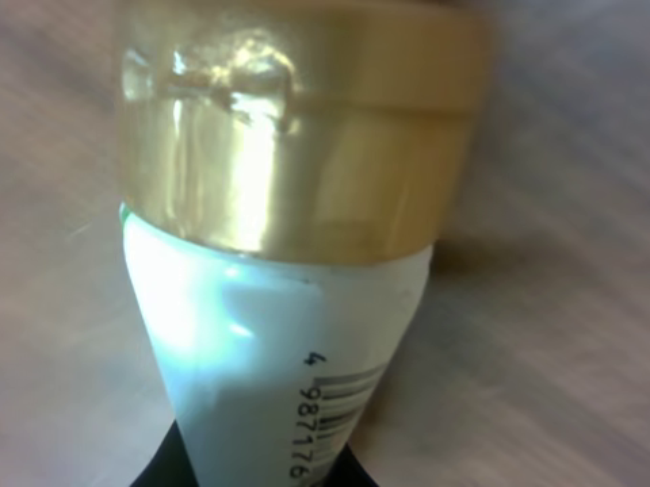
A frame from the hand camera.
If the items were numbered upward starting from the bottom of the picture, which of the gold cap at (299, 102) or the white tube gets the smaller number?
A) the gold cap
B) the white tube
B
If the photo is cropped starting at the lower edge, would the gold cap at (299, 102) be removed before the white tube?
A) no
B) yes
A
